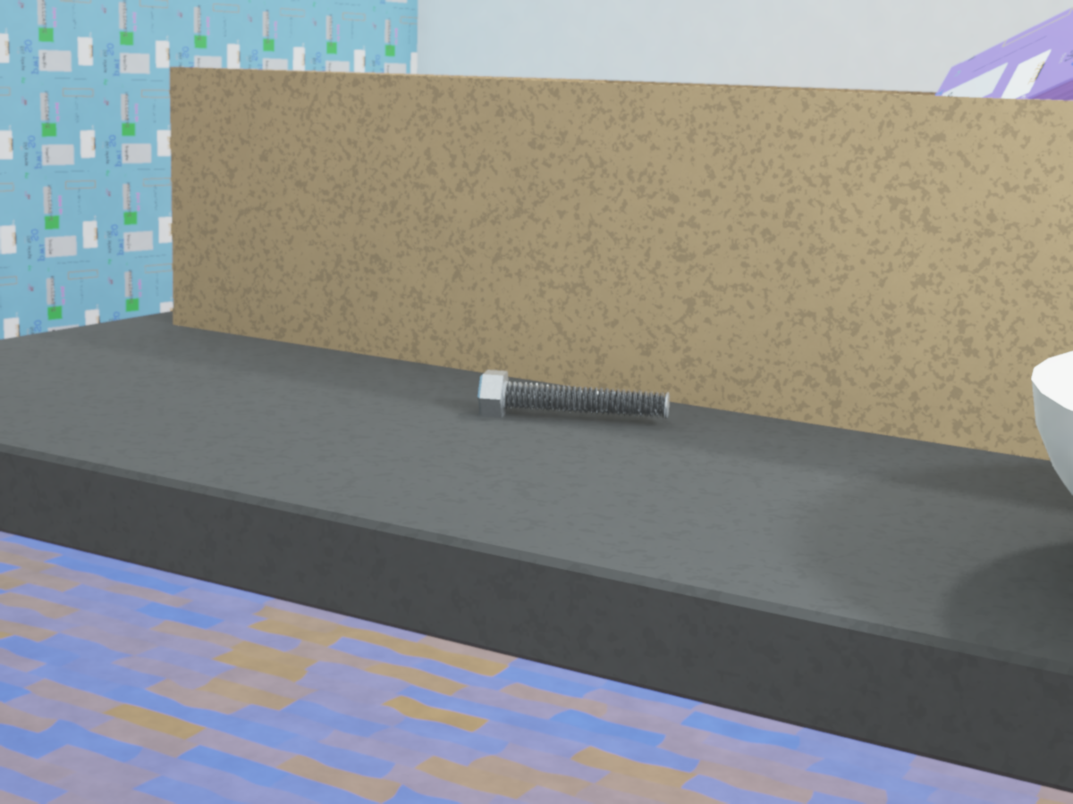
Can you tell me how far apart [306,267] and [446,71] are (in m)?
3.89

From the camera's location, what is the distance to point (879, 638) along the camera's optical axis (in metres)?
0.36

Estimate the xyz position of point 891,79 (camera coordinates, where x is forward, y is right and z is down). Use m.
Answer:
(3.530, 0.817, -0.743)

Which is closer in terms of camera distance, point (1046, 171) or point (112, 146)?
point (1046, 171)

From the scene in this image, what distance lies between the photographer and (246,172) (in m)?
0.69

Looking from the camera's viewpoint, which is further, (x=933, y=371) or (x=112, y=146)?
(x=112, y=146)

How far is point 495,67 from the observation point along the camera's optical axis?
433.2 centimetres

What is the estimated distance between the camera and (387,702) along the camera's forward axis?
219.0 cm

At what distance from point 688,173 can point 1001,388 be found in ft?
0.46

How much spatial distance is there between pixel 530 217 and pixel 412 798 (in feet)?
4.65

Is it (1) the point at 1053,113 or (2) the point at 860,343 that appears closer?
(1) the point at 1053,113

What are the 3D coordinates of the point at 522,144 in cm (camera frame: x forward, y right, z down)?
(61.1, -0.6, -10.3)

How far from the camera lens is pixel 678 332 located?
58.9 cm

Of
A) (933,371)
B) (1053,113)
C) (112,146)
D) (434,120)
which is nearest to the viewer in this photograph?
(1053,113)

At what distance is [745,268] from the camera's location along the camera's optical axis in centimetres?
57.0

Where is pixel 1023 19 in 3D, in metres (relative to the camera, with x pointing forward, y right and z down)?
(3.306, 1.049, -0.825)

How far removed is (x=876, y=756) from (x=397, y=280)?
159.9 cm

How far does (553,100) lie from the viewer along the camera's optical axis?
601 mm

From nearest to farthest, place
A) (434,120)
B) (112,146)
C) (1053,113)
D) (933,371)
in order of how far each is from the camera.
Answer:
1. (1053,113)
2. (933,371)
3. (434,120)
4. (112,146)

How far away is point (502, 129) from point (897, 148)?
0.16 m

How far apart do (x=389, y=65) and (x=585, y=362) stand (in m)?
3.99

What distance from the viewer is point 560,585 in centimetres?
39.7

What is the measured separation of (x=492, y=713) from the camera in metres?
2.17
